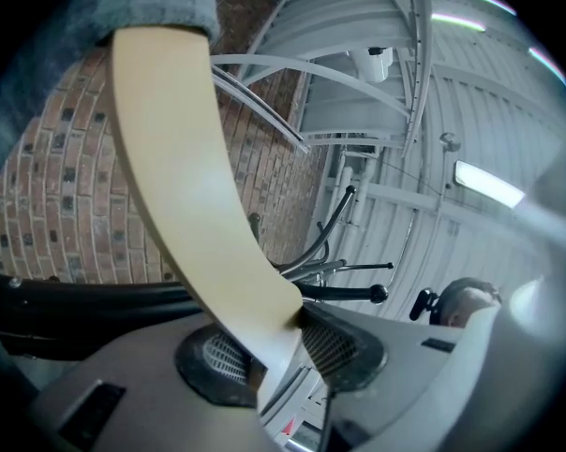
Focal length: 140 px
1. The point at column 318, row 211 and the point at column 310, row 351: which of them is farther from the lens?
The point at column 318, row 211, by depth.
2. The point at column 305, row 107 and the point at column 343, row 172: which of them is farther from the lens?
The point at column 343, row 172, by depth.
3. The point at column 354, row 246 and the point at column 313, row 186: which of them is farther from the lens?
The point at column 354, row 246, by depth.
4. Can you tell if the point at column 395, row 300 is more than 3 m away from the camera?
no
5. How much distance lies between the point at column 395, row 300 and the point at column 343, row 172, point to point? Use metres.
Just about 1.53 m.
